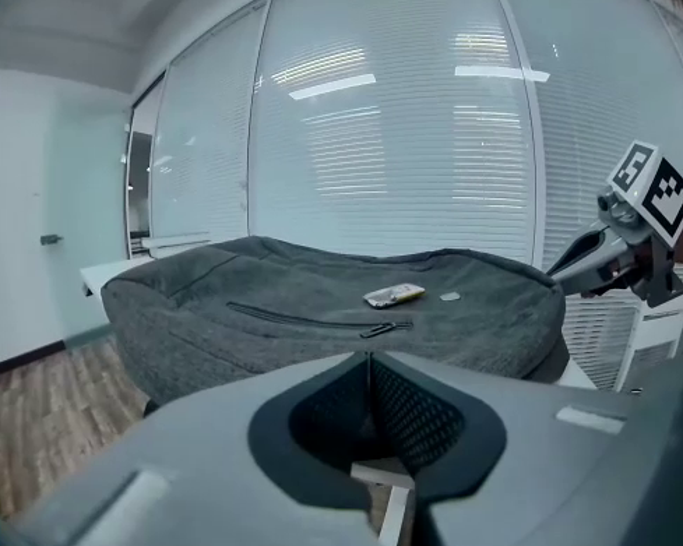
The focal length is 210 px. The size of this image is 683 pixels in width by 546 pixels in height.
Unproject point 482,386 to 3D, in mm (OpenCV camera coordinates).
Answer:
(48, 42, 61)

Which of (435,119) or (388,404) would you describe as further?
(435,119)

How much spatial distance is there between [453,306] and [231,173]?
1.071 meters

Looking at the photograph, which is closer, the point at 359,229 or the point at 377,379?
the point at 377,379

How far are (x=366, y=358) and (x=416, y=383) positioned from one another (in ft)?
0.112

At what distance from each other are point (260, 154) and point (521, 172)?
100.4cm

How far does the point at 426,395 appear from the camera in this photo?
0.070 meters

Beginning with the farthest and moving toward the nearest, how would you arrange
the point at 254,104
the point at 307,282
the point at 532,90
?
the point at 254,104, the point at 532,90, the point at 307,282

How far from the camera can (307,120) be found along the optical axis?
699 mm

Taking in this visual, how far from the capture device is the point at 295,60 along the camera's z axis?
0.655 m

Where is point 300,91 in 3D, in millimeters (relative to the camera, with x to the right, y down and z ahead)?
(-188, -733, 681)

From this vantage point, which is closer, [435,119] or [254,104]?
[435,119]

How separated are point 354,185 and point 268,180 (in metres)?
0.385

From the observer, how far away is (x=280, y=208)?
83.1cm

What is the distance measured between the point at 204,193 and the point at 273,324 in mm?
1168

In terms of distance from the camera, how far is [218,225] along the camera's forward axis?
39.11 inches

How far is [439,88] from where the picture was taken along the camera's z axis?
0.496m

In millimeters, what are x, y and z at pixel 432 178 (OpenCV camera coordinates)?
(286, -302, 587)

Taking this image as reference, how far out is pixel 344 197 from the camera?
0.716 metres

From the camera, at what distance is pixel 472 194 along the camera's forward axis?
0.550m

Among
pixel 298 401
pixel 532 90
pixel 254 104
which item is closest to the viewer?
pixel 298 401

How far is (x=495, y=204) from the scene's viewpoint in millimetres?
528

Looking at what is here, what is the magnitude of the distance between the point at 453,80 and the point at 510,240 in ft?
1.900
